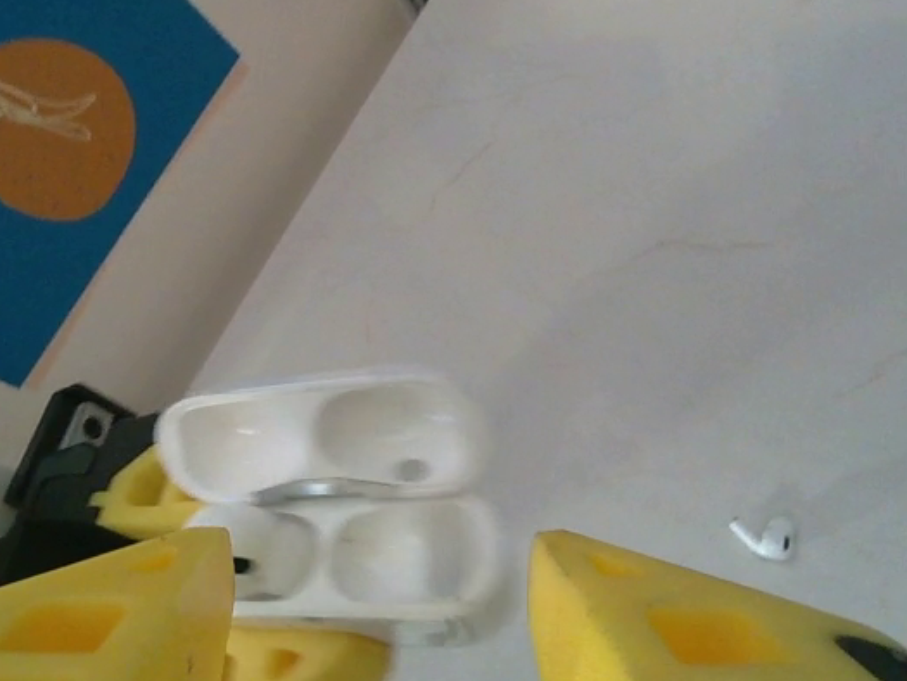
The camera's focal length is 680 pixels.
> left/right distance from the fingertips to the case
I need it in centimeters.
From here, 0.5 centimeters to the right.
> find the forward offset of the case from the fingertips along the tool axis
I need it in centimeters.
About 1.1 centimeters along the axis.
